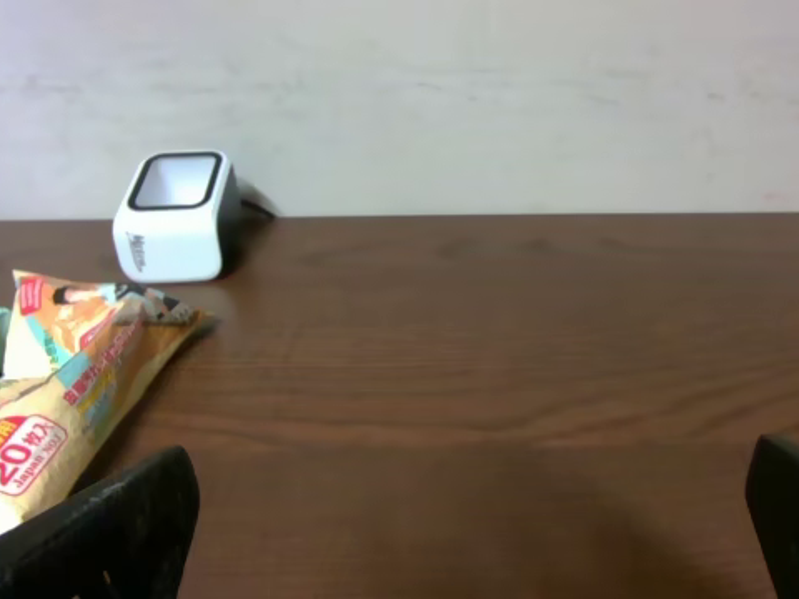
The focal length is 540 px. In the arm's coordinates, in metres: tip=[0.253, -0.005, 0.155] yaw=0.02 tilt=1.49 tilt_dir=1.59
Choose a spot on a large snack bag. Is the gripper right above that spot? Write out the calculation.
Large snack bag: pixel (52, 391)
Spot straight below the gripper: below the image
Gap right in the image ≈ -0.218 m
Gap up in the image ≈ 0.154 m
Image right, in the arm's axes = (cos(yaw), sin(yaw)) = (cos(0.02), sin(0.02)) = (1.000, 0.020)
Image up, in the arm's axes = (-sin(yaw), cos(yaw)) = (-0.020, 1.000)
Move = gap right * image right + gap up * image up = -0.218 * (1.000, 0.020) + 0.154 * (-0.020, 1.000) = (-0.221, 0.150) m
New position = tip + move = (0.253, -0.005) + (-0.221, 0.150) = (0.032, 0.145) m
Length of the move = sqrt((-0.221)^2 + 0.150^2) = 0.267 m
Lined up (within 0.02 m)? 0.267 >= 0.02, so no
